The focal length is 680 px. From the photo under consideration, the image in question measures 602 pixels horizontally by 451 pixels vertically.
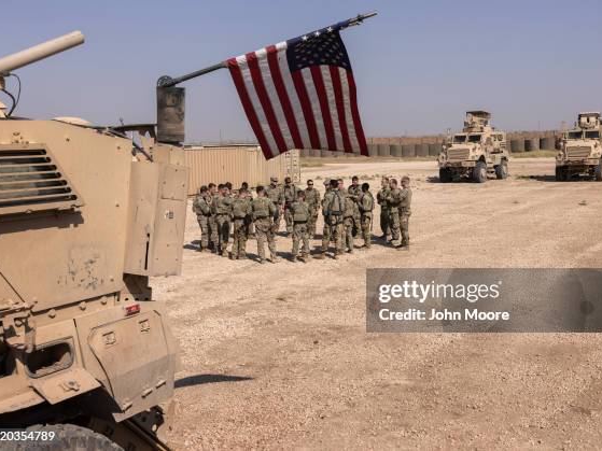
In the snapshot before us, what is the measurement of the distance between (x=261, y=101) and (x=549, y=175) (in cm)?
3116

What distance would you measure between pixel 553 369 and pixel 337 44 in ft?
14.3

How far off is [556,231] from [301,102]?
1219cm

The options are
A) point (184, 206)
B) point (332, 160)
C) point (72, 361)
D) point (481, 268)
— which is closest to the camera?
point (72, 361)

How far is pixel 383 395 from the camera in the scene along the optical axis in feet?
23.2

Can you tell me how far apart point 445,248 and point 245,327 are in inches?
276

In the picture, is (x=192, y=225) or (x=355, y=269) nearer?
(x=355, y=269)

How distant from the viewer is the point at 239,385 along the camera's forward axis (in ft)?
24.1

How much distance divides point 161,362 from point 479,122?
30.1 metres

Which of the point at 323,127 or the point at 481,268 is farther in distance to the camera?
the point at 481,268

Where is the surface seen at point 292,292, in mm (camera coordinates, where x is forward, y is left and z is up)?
(11595, 147, -1138)

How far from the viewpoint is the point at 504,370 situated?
770cm

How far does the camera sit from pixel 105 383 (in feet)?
13.1

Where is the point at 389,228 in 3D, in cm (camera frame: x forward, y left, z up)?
(1771, -230, -8)

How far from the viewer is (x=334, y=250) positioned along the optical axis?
50.7 feet

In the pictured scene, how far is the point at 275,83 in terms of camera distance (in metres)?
6.42

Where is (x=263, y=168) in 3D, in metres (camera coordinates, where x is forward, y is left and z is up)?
(30.83, 1.71, 2.59)

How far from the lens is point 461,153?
30.3 metres

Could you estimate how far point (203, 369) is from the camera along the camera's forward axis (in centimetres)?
792

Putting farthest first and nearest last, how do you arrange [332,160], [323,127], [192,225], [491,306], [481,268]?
[332,160]
[192,225]
[481,268]
[491,306]
[323,127]

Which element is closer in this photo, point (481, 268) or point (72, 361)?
point (72, 361)

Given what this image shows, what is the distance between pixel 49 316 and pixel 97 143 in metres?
1.11

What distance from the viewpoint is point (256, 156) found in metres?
30.2
